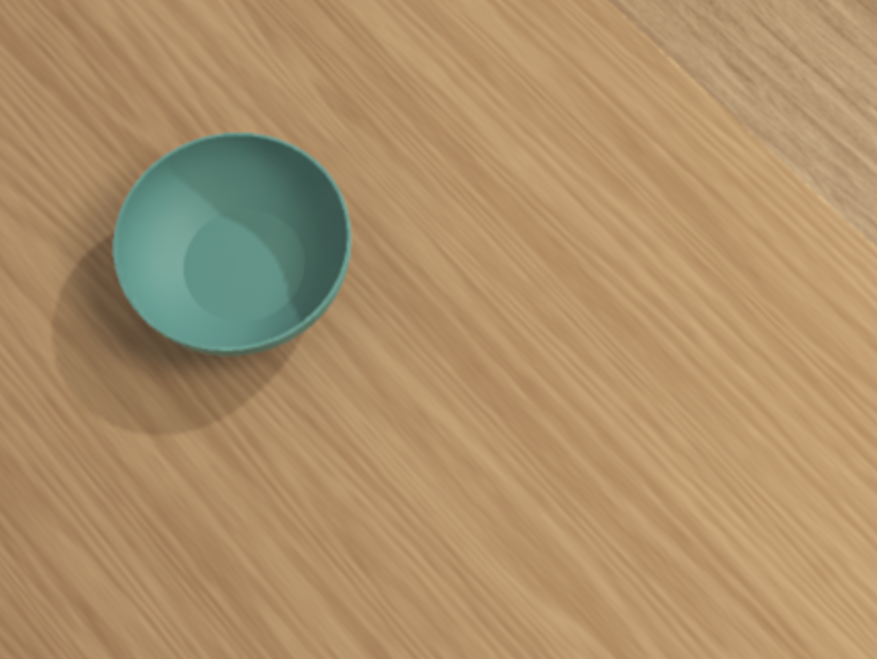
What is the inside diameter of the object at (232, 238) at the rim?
86 mm

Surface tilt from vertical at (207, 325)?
60°

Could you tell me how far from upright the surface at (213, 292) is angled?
90°

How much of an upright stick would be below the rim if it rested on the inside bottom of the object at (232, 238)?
26 mm

